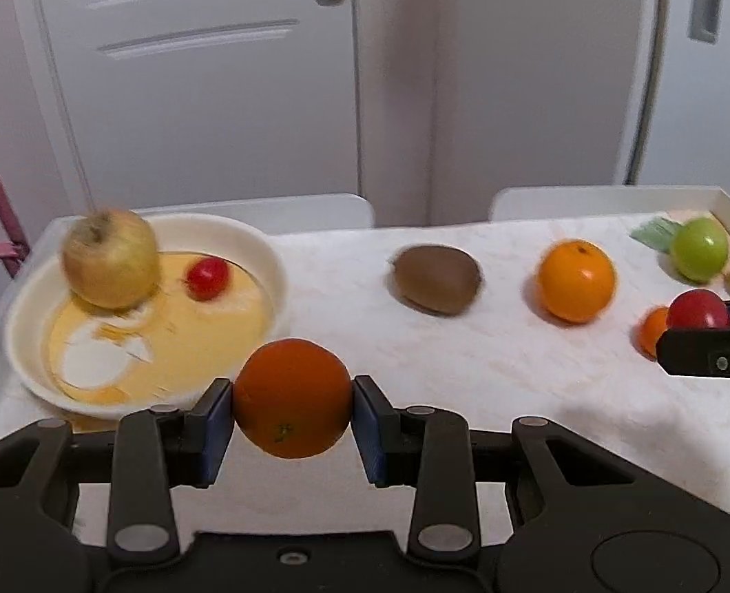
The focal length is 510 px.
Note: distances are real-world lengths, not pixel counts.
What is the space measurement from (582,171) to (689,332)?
0.484 m

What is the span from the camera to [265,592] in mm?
53

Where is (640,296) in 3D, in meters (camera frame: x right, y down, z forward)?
(0.224, 0.002, 0.372)

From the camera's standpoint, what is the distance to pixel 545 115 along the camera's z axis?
2.155 ft

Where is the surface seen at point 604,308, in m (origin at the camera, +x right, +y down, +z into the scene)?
(0.170, 0.010, 0.336)

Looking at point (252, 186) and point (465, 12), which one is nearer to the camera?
point (465, 12)

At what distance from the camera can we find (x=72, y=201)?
4.119 ft

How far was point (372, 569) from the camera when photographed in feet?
0.191

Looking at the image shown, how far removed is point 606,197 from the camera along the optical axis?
0.433m

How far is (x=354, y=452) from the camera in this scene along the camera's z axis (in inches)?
10.70

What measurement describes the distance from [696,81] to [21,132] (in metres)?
1.313

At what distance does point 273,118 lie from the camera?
1.215 m

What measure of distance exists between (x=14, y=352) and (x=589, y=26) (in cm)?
63.2

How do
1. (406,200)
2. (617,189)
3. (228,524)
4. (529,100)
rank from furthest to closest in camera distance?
(406,200) > (529,100) > (617,189) > (228,524)

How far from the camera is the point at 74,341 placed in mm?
314

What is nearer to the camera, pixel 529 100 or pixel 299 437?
pixel 299 437

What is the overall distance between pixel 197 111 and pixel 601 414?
3.842 feet

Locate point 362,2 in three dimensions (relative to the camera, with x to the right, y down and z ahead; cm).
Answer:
(1.3, -67.6, 105.0)

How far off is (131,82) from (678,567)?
52.34 inches

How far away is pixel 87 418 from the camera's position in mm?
266

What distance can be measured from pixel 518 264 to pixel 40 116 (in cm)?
123.7

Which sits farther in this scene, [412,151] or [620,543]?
[412,151]

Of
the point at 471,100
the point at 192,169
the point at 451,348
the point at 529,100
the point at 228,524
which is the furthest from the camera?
the point at 192,169
